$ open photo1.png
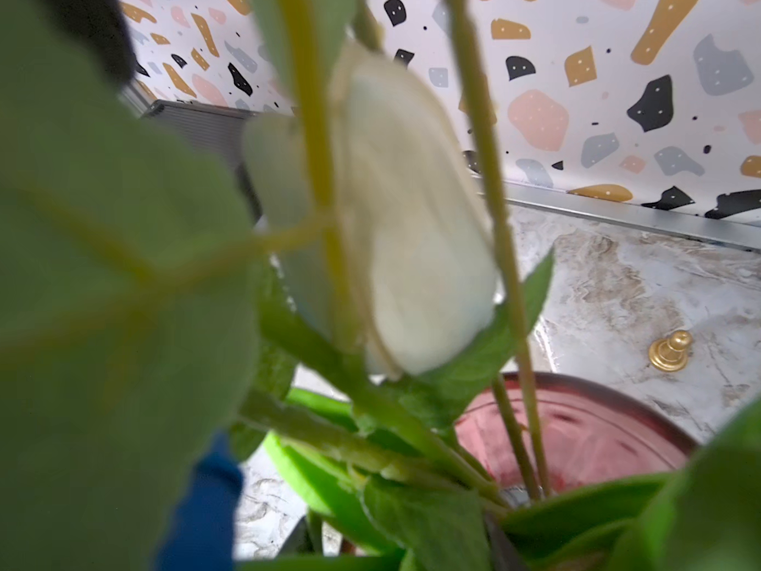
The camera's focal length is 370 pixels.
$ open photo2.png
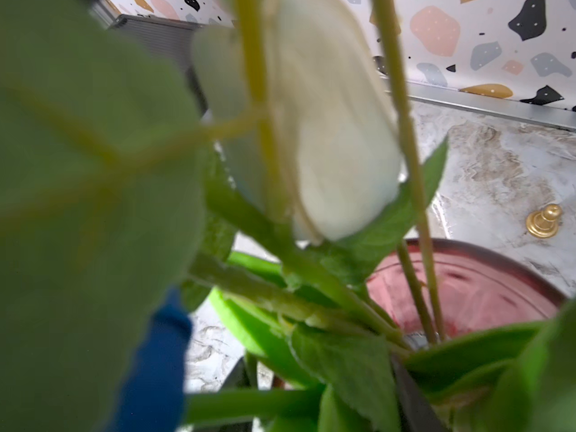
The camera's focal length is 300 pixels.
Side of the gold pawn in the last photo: right.
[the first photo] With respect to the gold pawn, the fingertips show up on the left side of the frame.
